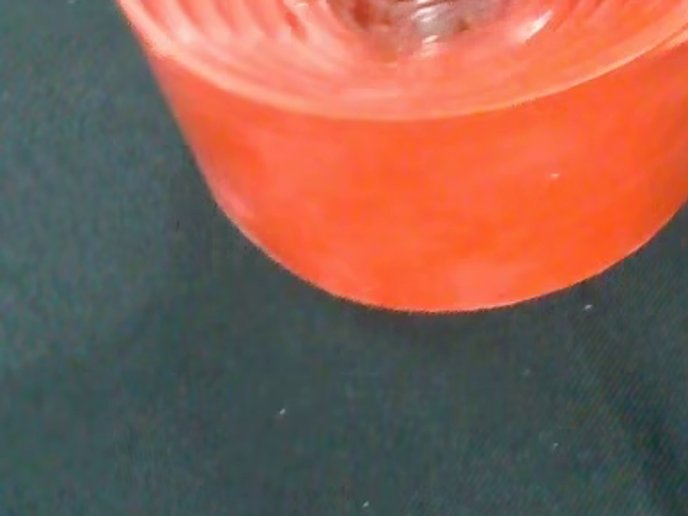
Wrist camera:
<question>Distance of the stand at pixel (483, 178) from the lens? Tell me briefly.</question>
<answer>Somewhere near 139 mm.</answer>
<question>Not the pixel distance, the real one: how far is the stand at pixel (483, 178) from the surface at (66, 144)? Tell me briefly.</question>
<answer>Best guess: 92 mm.</answer>
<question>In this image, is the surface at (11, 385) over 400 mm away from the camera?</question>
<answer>No.</answer>
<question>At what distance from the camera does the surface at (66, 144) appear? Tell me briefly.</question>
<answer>199 mm from the camera.</answer>
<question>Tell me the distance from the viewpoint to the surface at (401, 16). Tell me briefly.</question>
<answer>Close to 160 mm.</answer>
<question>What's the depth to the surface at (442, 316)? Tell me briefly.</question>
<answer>Roughly 169 mm.</answer>
